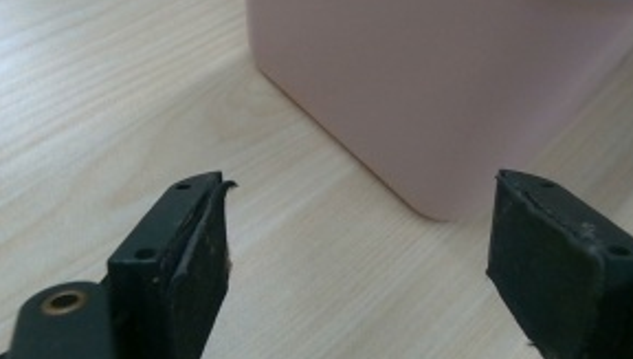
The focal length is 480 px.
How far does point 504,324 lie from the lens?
0.191 metres

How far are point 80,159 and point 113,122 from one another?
24 millimetres

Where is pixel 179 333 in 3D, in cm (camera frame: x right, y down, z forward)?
(-2.1, 2.3, 7.3)

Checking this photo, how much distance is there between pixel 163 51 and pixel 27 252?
0.121 metres

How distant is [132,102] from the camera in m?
0.236

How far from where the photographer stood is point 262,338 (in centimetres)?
18.1

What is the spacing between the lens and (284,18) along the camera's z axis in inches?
8.05

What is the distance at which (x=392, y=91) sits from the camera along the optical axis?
0.178m

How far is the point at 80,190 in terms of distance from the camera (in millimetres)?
207

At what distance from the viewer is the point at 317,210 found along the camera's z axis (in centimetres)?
21.2

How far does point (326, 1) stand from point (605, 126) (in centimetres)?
17.5

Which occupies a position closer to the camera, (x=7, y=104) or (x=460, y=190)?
(x=460, y=190)

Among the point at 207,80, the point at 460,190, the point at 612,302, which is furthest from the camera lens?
the point at 207,80

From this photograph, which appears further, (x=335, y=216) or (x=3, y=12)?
(x=3, y=12)

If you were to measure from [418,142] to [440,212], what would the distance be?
38mm

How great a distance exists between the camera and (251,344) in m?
0.179

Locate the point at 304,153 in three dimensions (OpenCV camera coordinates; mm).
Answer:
(-6, -13, 228)

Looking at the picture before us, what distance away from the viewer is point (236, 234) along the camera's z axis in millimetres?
203

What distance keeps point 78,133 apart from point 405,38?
0.518ft

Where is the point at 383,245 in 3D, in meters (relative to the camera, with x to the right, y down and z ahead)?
(0.029, 0.028, 0.206)

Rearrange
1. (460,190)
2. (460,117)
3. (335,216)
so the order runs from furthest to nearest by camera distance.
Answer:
(335,216) > (460,190) > (460,117)

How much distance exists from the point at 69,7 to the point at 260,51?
121 millimetres

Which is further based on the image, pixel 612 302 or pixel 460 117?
pixel 460 117
